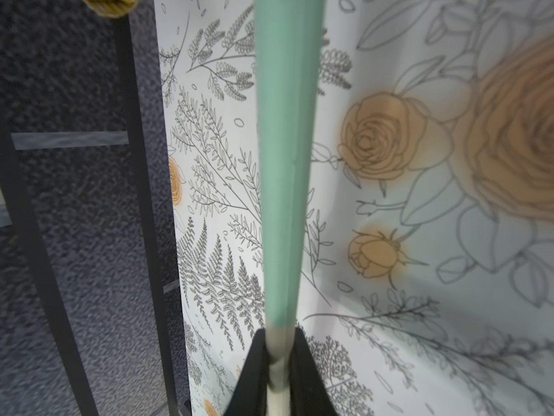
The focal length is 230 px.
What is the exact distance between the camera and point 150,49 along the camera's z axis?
20.4 cm

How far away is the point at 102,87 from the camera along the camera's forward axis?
18.7cm

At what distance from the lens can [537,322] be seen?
0.199ft

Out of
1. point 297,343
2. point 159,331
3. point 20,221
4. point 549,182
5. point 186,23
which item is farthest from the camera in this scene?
point 159,331

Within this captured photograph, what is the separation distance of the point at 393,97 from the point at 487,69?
2.1cm

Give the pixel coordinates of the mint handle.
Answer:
(285, 162)

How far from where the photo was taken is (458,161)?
64mm

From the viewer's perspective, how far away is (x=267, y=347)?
7.9 cm

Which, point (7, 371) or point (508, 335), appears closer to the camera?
point (508, 335)

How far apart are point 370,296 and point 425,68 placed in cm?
7.4

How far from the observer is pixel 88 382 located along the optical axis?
0.806ft

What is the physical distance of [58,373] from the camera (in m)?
0.221

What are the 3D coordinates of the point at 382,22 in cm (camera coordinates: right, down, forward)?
(3.1, -5.1, 6.9)

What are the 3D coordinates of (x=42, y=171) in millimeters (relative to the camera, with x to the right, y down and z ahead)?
(-178, -26, 175)

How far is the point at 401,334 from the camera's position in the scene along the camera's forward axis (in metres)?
0.086

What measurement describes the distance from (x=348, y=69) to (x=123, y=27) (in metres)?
0.205

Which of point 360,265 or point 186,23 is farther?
point 186,23

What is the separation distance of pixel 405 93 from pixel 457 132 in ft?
0.059
